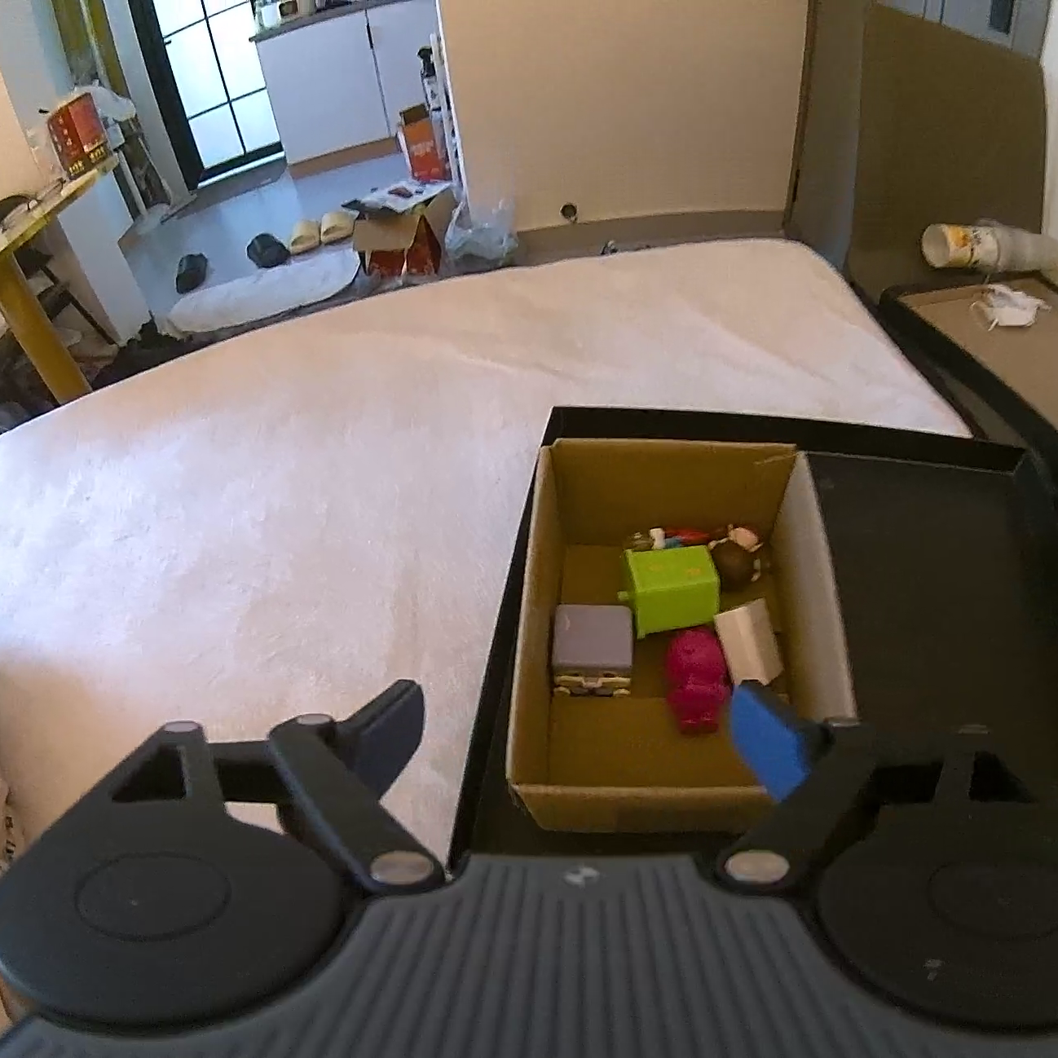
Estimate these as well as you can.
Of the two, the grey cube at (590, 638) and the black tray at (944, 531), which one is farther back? The black tray
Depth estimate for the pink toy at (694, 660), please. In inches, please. ~12.8 inches
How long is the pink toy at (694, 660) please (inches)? ~2.3 inches
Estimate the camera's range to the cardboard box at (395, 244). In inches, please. ~54.2 inches
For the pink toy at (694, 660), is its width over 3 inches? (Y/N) N
